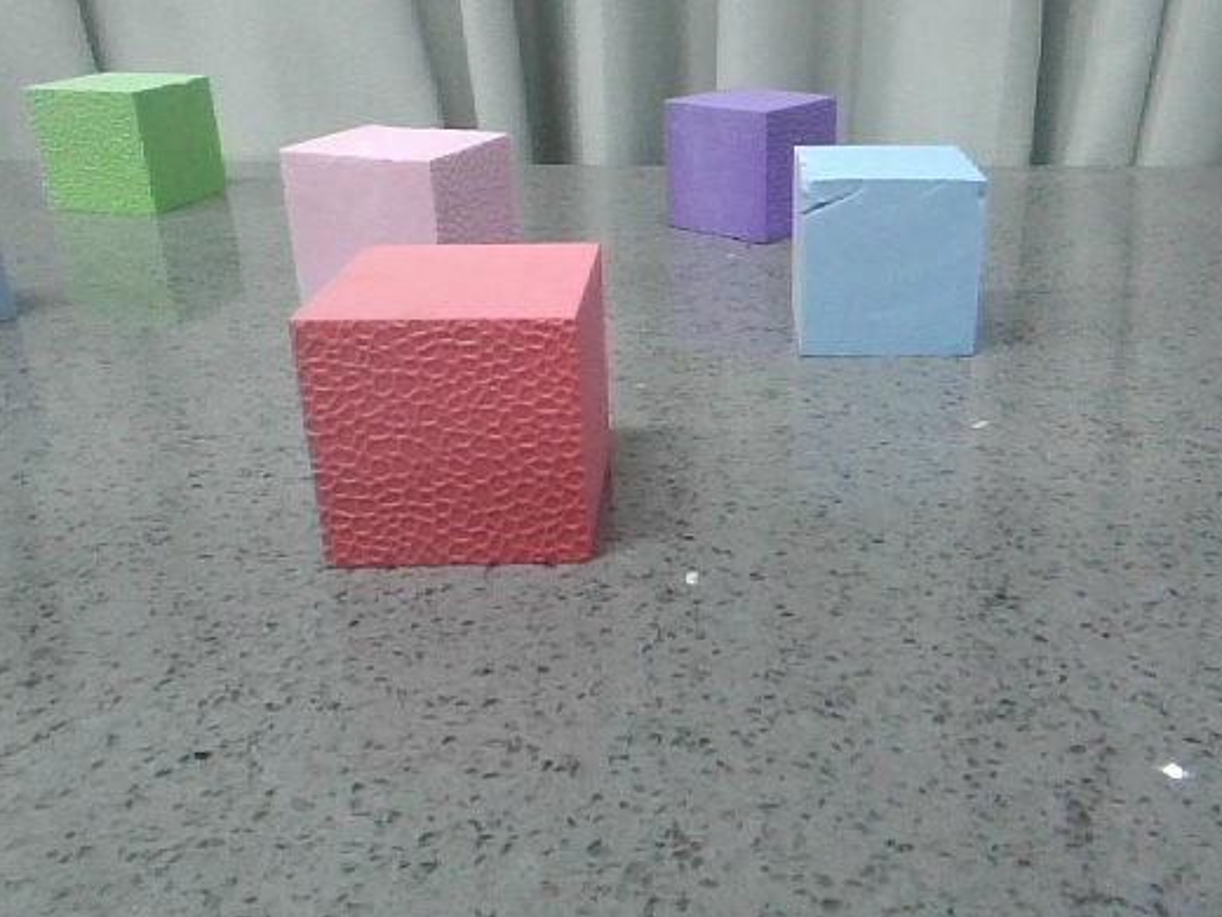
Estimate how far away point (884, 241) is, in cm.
37.6
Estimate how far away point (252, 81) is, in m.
0.69
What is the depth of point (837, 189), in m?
0.37
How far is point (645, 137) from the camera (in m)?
0.73
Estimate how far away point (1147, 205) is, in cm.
70.8
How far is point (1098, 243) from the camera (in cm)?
71.0
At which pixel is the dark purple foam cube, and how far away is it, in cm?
(727, 154), 52.3 cm
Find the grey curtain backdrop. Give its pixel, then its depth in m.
(1086, 27), 0.686 m
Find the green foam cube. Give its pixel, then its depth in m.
(106, 142), 0.560 m
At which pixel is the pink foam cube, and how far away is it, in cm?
(346, 189), 41.4 cm
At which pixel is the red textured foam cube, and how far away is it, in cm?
(450, 396), 24.9 cm
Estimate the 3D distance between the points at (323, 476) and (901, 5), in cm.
54.7
